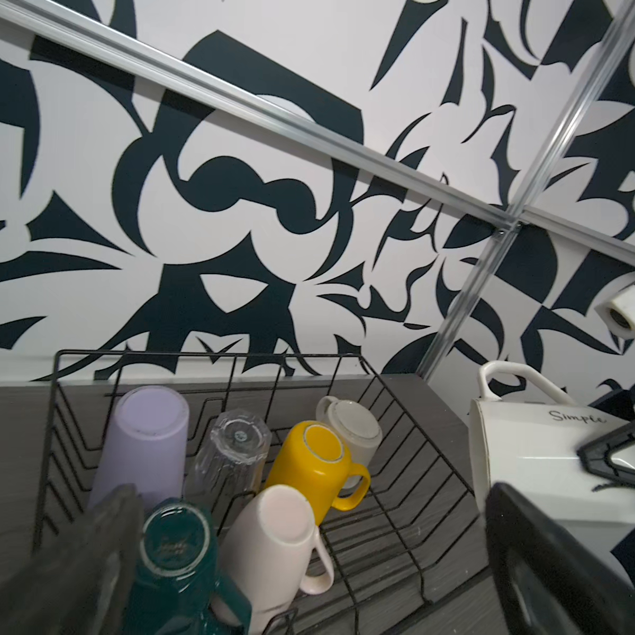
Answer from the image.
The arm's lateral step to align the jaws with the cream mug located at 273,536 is 2.7 cm to the left.
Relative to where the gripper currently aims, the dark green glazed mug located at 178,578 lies 8.4 cm to the left and 16.5 cm down.
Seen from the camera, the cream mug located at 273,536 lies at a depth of 28.4 cm.
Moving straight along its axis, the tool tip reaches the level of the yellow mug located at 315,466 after 19.9 cm.
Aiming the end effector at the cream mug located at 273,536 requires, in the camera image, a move down.
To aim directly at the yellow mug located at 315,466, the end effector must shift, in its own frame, down.
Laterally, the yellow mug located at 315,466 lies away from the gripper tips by 1.0 cm to the right.
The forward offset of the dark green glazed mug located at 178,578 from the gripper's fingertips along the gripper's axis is 7.0 cm.
